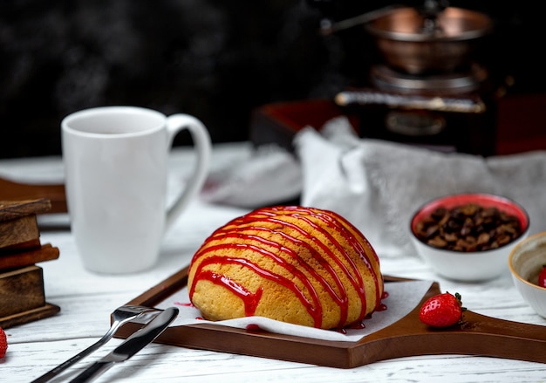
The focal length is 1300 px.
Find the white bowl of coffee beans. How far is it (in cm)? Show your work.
Position in the image: (468, 235)
Edges: (412, 239), (528, 229)
Size in pixels = √((528 - 412)² + (239 - 229)²) = 116 px
True size ≈ 8.9 cm
Distance from the camera = focal length × true size / size in pixels = 1300 × 8.9 / 116 = 99.7 cm
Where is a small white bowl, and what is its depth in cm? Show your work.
Position in the image: (468, 258)
Edges: (419, 253), (528, 225)
Size in pixels = √((528 - 419)² + (253 - 225)²) = 113 px
True size ≈ 8.6 cm
Distance from the camera = focal length × true size / size in pixels = 1300 × 8.6 / 113 = 98.9 cm
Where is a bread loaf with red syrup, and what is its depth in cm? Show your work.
Position in the image: (287, 269)
Edges: (191, 267), (379, 272)
Size in pixels = √((379 - 191)² + (272 - 267)²) = 188 px
True size ≈ 12.9 cm
Distance from the camera = focal length × true size / size in pixels = 1300 × 12.9 / 188 = 89.2 cm
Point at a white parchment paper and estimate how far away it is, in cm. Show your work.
Position in the image: (376, 323)
Edges: (159, 307), (420, 299)
Size in pixels = √((420 - 159)² + (307 - 299)²) = 261 px
True size ≈ 18.4 cm
Distance from the camera = focal length × true size / size in pixels = 1300 × 18.4 / 261 = 91.6 cm
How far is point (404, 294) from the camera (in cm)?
93.5
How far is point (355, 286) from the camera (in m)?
0.886
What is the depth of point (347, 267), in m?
0.891
